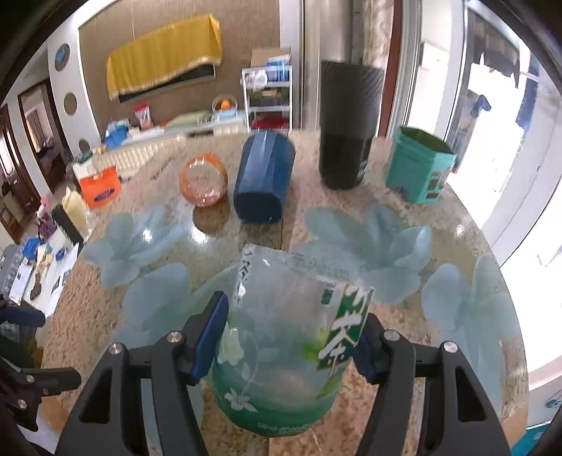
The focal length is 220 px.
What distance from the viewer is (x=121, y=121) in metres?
1.48

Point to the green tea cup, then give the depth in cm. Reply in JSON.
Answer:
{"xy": [285, 351], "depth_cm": 7.3}

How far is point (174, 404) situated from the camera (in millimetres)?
41

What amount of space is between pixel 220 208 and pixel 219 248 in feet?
0.23

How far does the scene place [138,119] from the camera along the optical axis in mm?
1502

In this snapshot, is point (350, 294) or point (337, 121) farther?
point (337, 121)

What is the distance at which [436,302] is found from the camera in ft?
0.62

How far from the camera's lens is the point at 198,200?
277 mm

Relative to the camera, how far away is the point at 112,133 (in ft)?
4.67

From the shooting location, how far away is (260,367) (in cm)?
7.2

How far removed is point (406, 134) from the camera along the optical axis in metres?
0.28

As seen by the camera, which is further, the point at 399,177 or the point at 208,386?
the point at 399,177

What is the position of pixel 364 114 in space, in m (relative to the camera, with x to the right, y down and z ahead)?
(0.096, -0.147, 0.211)

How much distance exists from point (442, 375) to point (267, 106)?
1543 mm

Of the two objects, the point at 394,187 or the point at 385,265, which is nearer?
the point at 385,265

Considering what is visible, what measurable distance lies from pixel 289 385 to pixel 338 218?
233 millimetres

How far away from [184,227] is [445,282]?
0.34 meters

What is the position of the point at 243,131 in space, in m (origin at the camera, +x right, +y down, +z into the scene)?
(-0.304, -0.827, 1.493)
